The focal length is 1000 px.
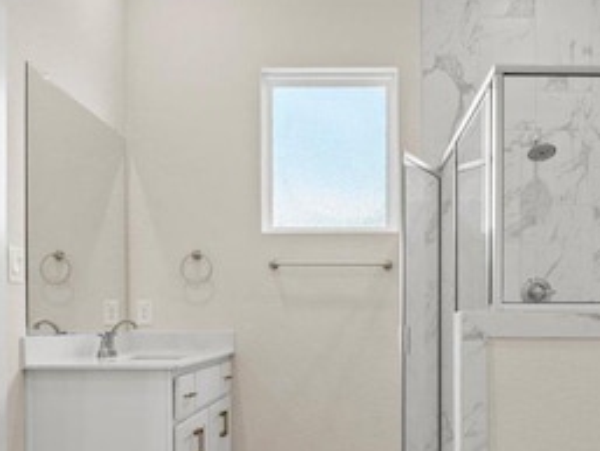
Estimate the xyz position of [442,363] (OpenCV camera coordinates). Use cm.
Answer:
(59, 58, 417)

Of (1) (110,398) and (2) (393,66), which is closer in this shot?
(1) (110,398)

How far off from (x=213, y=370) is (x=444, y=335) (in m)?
0.98

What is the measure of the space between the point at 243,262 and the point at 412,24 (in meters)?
1.41

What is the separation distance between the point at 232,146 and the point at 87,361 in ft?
5.26

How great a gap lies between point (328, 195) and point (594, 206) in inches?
59.9

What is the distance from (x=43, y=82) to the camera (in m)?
3.54

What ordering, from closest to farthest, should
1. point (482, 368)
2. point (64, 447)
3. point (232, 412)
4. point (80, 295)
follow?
point (482, 368) → point (64, 447) → point (80, 295) → point (232, 412)

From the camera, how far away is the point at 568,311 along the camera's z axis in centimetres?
281

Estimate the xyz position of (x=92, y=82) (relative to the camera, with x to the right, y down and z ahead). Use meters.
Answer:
(-0.88, -0.60, 4.24)

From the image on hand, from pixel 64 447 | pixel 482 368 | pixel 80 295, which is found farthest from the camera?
pixel 80 295

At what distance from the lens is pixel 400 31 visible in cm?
494

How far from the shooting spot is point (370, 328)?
4805mm

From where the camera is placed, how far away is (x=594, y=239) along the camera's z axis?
11.6ft

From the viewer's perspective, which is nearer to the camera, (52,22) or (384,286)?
(52,22)

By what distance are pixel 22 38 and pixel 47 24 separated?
31 centimetres

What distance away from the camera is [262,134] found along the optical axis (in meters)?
4.89

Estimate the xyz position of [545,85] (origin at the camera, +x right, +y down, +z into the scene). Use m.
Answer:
(0.78, -0.44, 3.26)

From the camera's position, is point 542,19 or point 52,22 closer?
point 52,22

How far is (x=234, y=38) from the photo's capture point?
4.93 metres

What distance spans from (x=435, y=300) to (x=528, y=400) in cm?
139

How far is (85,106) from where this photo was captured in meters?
4.08

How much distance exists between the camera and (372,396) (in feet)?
15.7
